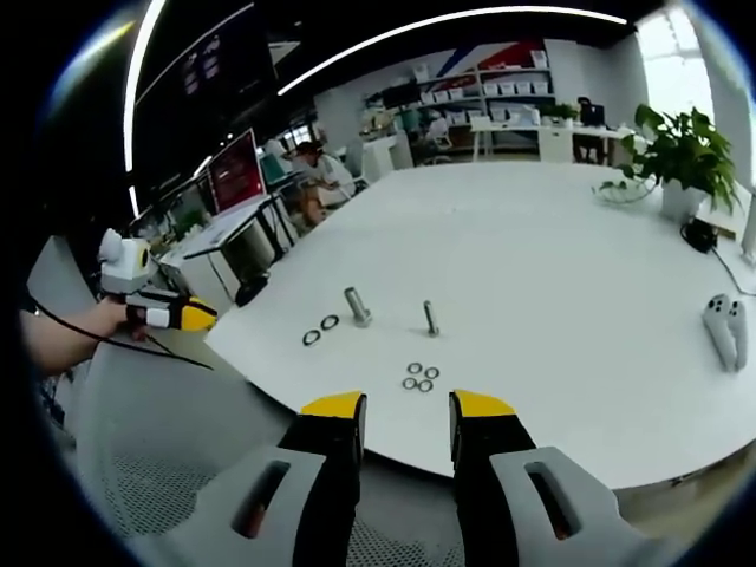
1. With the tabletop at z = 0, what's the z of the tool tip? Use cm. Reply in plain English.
The drop is 15.1 centimeters.
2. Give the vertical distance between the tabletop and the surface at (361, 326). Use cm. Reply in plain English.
It's 0.0 centimeters up.
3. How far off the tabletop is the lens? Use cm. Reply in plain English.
The camera is at 27.2 centimeters.
